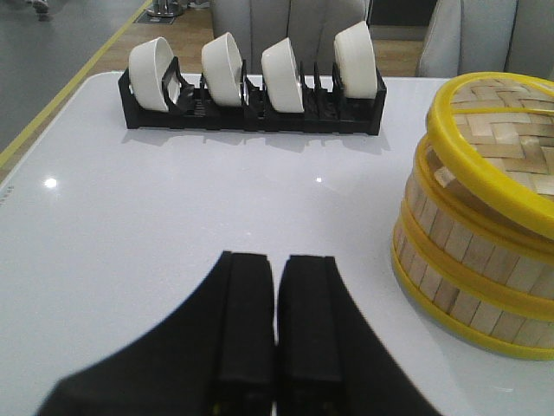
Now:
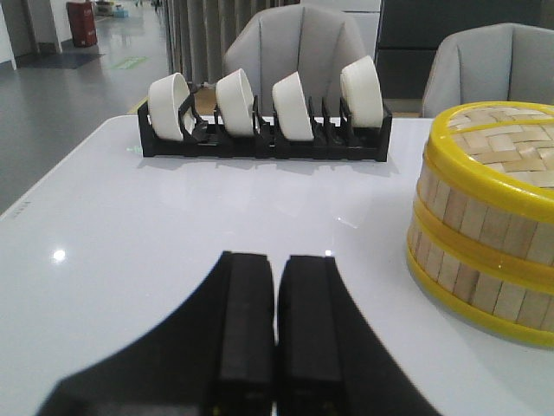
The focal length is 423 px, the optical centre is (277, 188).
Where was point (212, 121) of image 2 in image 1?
[198, 85]
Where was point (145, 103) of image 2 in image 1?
[126, 72]
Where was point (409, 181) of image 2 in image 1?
[399, 160]
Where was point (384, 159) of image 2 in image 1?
[376, 133]
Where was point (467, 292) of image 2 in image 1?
[447, 304]
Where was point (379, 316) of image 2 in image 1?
hidden
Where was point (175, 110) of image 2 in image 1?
[158, 80]
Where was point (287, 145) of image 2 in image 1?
[277, 117]
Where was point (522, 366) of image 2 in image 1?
[492, 377]
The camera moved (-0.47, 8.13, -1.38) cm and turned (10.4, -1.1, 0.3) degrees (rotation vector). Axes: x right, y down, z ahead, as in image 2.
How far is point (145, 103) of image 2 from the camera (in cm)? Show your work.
Same point in image 1: (126, 72)
Lens distortion: small
With the camera's turn undone = (126, 72) rotated by (-10.4, 1.1, -0.3) degrees = (139, 153)
Disparity in y = 153 - 103 = 50 px
Pixels from centre = 153 - 188 = -35 px
Depth = (focal length * move down - pixels from centre * move ahead) / disparity = (423 * 8.13 - (-35) * (-1.38)) / 50 = (3438.99 - 48.3) / 50 = 3390.69 / 50 = 67.8 cm
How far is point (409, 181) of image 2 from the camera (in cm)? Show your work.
Same point in image 1: (399, 160)
Lens distortion: small
With the camera's turn undone = (399, 160) rotated by (-10.4, 1.1, -0.3) degrees = (408, 236)
Disparity in y = 236 - 181 = 55 px
Pixels from centre = 236 - 188 = 48 px
Depth = (focal length * move down - pixels from centre * move ahead) / disparity = (423 * 8.13 - 48 * (-1.38)) / 55 = (3438.99 - (-66.24)) / 55 = 3505.23 / 55 = 63.7 cm
